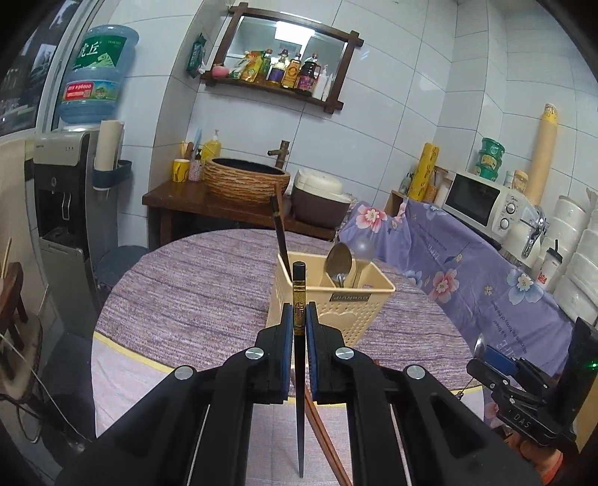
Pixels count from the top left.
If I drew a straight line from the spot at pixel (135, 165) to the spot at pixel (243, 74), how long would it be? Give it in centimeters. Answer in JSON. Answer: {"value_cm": 67.3}
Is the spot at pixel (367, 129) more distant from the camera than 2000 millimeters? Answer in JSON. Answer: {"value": false}
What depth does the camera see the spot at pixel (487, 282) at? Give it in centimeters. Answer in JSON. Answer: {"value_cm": 63.6}
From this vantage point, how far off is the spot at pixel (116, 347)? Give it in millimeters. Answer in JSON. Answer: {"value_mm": 220}
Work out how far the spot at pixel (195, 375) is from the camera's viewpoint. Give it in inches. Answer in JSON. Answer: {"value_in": 2.5}
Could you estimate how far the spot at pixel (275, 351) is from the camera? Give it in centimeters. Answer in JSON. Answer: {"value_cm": 8.0}
